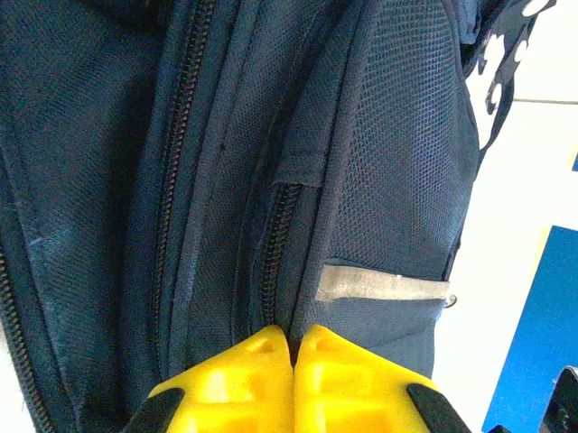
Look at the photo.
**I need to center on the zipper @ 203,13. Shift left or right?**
left

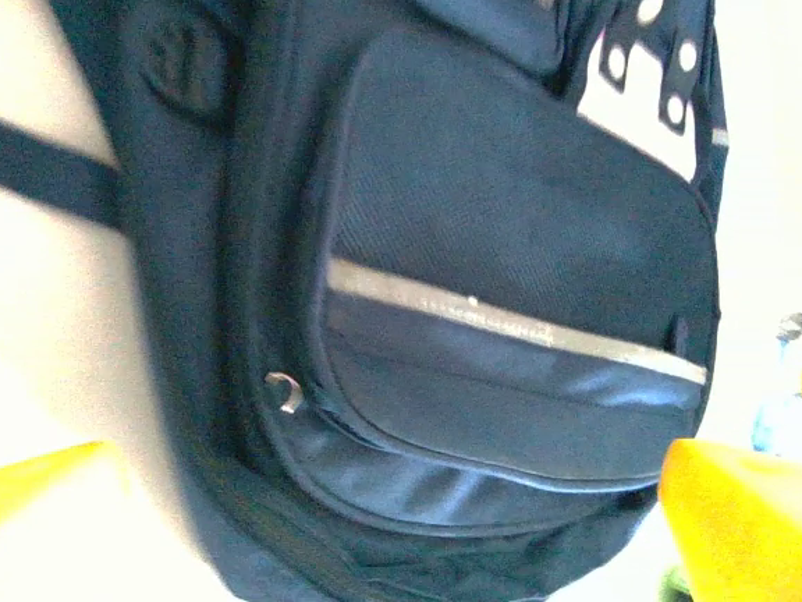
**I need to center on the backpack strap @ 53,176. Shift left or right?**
left

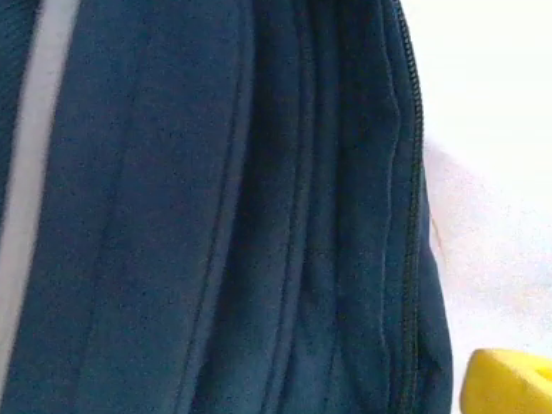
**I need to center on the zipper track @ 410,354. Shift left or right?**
right

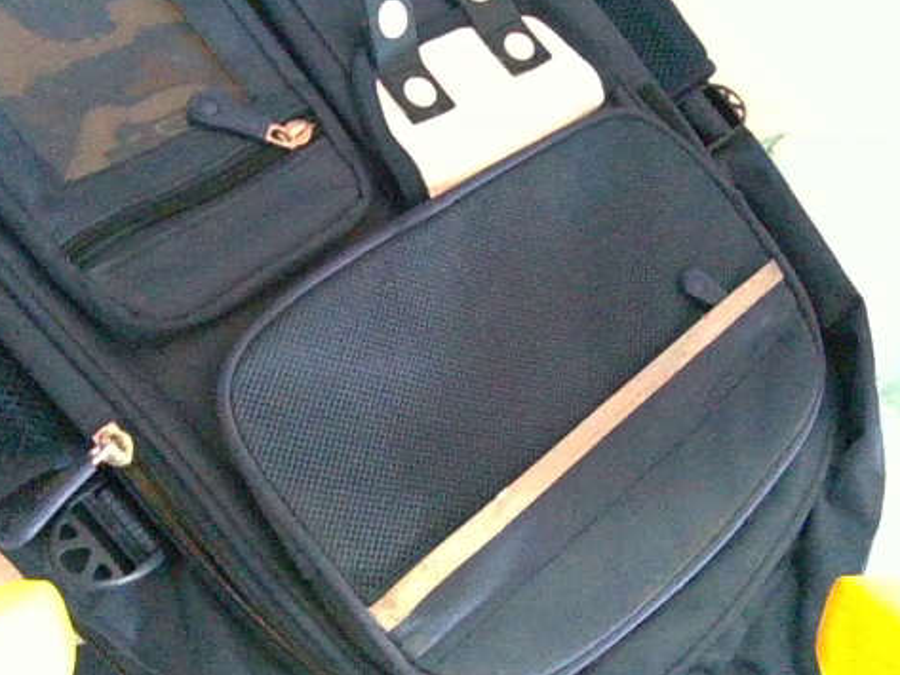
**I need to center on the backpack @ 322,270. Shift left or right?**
left

